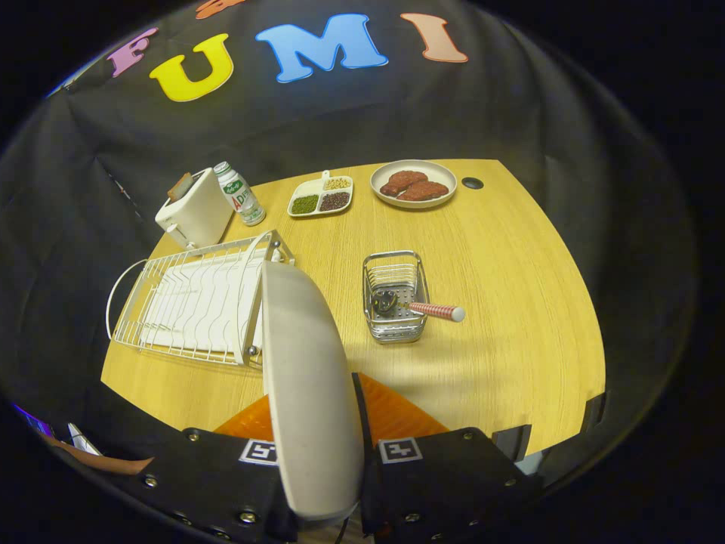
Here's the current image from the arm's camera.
### Which one is deeper in the image, the wooden table @ (510,332) or the small bottle @ (240,194)?
A) the wooden table
B) the small bottle
B)

### From this vantage point, how far off is the white toaster @ (194,210)?
A) 0.261 m
B) 0.455 m
C) 1.378 m
D) 0.792 m
B)

### Depth of the point at (461,248) from the viewer?
A) 0.198 m
B) 0.423 m
B)

### Could you work out the distance between the white toaster @ (194,210) and the wooden table @ (510,332)?
A) 1.423 m
B) 0.315 m
C) 0.148 m
D) 0.669 m
D)

